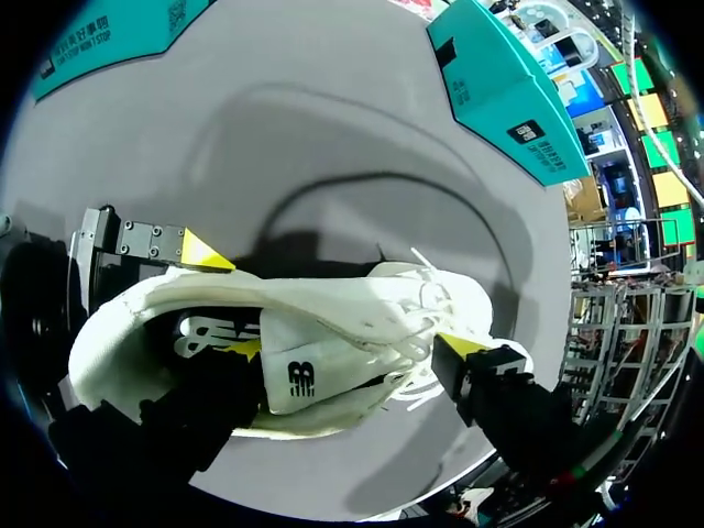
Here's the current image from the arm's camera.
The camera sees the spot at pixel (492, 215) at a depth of 0.292 m.
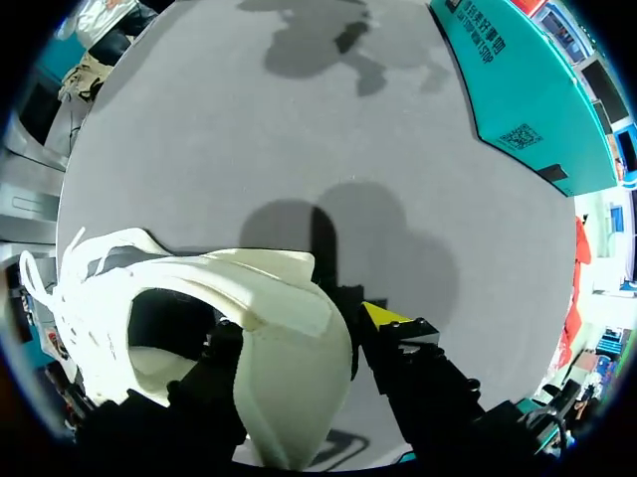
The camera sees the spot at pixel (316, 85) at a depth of 0.162 m.
